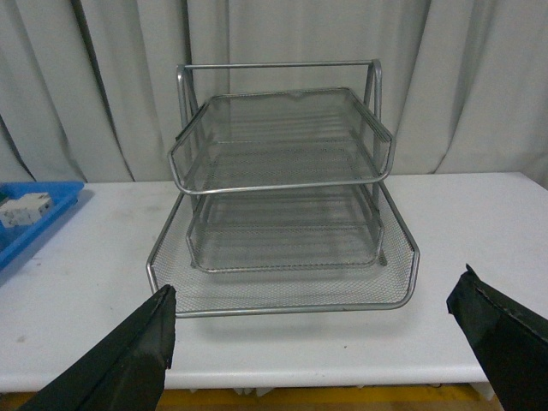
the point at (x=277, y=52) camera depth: 0.61 m
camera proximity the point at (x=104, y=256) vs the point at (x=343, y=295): the point at (x=343, y=295)
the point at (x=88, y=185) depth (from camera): 0.76 m
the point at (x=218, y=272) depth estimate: 0.49 m
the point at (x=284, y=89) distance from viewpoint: 0.64 m
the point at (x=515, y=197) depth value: 0.65 m
